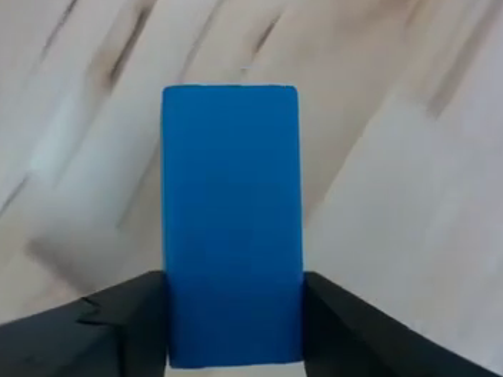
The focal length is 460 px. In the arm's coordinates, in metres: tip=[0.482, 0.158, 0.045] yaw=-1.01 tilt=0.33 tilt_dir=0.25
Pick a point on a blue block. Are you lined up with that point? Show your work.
Blue block: at (230, 219)
Where the gripper would land: (230, 297)
Error right in the image: about -0.001 m
Error up in the image: about 0.019 m
Image right, in the arm's axes = (cos(yaw), sin(yaw)) = (cos(-1.01), sin(-1.01)) = (0.532, -0.847)
Image up, in the arm's axes = (-sin(yaw), cos(yaw)) = (0.847, 0.532)
Move = error right * image right + error up * image up = -0.001 * (0.532, -0.847) + 0.019 * (0.847, 0.532) = (0.016, 0.011) m
New position = tip + move = (0.482, 0.158) + (0.016, 0.011) = (0.498, 0.169) m
Length of the move = sqrt(0.016^2 + 0.011^2) = 0.019 m
Lined up (within 0.02 m)? 0.019 < 0.02, so yes
